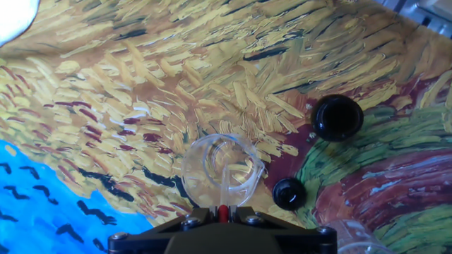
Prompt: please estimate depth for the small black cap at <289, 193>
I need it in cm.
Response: 42.1 cm

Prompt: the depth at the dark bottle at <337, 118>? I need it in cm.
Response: 33.7 cm

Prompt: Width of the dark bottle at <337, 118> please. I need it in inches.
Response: 2.2 in

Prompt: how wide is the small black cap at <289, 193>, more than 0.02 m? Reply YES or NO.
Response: YES

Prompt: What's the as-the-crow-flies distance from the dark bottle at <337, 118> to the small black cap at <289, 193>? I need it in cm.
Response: 13.4 cm

